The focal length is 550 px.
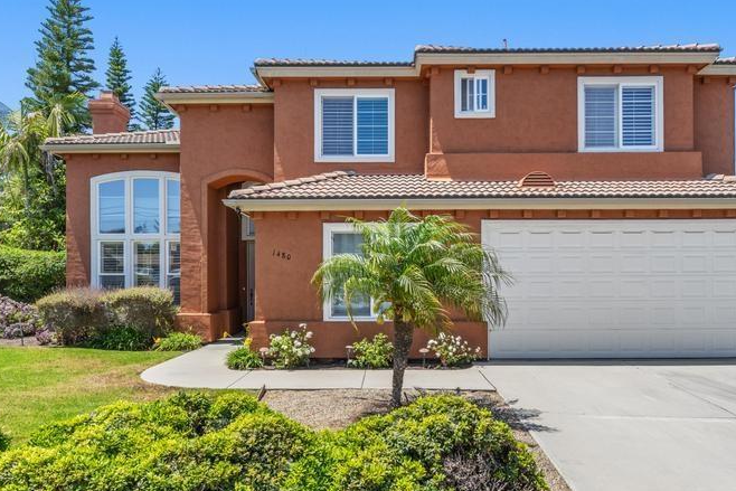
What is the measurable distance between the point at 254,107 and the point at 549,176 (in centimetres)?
719

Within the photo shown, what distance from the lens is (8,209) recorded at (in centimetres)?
2344

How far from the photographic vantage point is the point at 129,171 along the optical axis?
14.7 meters

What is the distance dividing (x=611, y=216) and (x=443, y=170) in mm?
3613

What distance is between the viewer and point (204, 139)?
13.8 meters

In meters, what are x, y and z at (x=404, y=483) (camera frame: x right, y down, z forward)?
(0.23, 1.51, 3.46)

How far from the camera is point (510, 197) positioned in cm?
1034

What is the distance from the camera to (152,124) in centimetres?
4051

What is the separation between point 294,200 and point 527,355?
5337 millimetres

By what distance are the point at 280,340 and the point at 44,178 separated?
17869 mm

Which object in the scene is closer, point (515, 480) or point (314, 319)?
point (515, 480)

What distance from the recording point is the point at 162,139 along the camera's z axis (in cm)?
1480

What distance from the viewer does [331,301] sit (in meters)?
10.4

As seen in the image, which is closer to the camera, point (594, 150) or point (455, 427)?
point (455, 427)

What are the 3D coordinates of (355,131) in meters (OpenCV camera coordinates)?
(-0.31, -2.68, 13.20)

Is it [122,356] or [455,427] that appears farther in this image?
[122,356]

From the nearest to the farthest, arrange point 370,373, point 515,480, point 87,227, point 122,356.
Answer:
point 515,480, point 370,373, point 122,356, point 87,227

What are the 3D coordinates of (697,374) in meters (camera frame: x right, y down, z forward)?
(5.60, 2.19, 9.44)

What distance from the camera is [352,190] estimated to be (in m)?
10.6

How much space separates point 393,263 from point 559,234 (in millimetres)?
5418

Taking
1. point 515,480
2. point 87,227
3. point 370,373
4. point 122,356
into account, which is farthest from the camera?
point 87,227

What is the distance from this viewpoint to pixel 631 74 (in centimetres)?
1248

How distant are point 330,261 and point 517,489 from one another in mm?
3736
